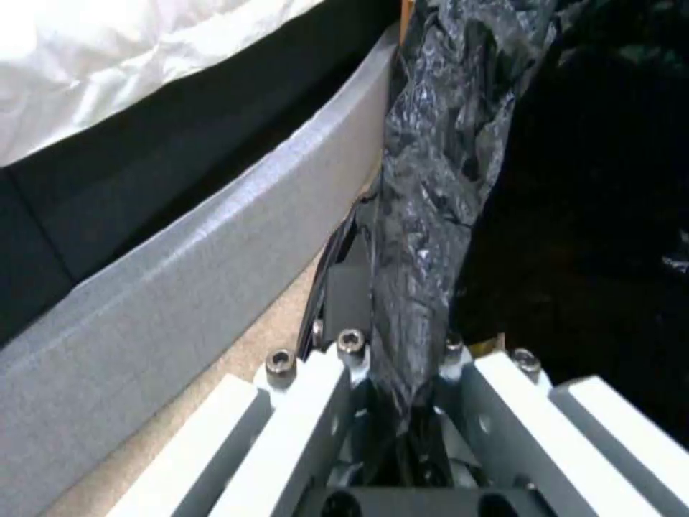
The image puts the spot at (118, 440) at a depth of 47 centimetres.
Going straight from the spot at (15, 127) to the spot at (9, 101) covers 2 centimetres.
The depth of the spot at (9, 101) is 27 centimetres.
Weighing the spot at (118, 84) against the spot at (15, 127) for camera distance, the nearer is the spot at (15, 127).
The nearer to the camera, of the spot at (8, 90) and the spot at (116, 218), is the spot at (8, 90).
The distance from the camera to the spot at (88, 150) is 36 centimetres.
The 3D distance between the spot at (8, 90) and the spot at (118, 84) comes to 9 centimetres.
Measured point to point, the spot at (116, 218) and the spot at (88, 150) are 7 centimetres apart.
